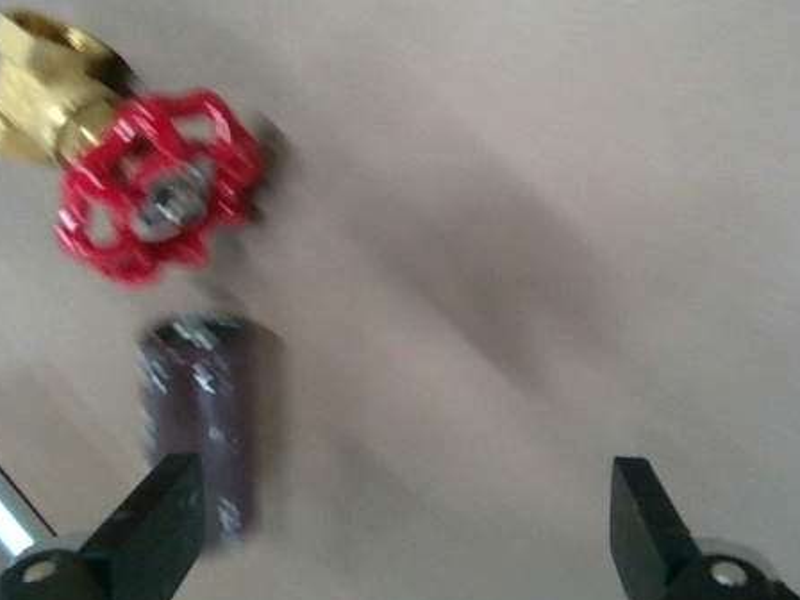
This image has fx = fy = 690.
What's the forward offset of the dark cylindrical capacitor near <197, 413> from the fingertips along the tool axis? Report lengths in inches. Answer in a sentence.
Along the tool axis, the dark cylindrical capacitor near <197, 413> sits beyond the tool tip by 0.9 inches.
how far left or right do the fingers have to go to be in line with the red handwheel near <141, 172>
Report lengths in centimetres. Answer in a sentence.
The sideways correction needed to align the end effector with the red handwheel near <141, 172> is 5.6 centimetres to the left.
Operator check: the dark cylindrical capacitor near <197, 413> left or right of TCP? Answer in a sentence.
The side of the gripper that the dark cylindrical capacitor near <197, 413> is on is the left.
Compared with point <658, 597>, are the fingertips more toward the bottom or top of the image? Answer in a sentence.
The fingertips are closer to the top edge than point <658, 597>.
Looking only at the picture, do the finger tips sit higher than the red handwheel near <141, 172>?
No.
